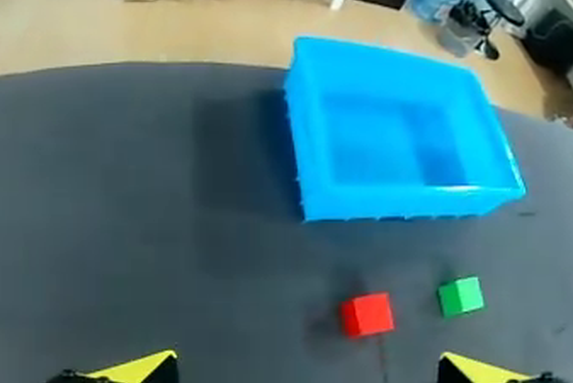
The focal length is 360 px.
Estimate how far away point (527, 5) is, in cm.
188.3
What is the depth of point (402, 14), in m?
1.779
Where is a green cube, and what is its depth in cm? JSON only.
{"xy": [461, 297], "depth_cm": 29.8}
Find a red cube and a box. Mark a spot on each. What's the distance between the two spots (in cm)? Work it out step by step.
Red cube: at (368, 315), depth ≈ 26.7 cm
Box: at (403, 193), depth ≈ 26.9 cm
Gap across the image ≈ 9.8 cm
Depth gap = 26.9 − 26.7 = 0.2 cm
Total distance = √(gap across the image² + depth gap²) = √(9.8² + 0.2²) = 9.8 cm
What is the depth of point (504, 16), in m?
1.599
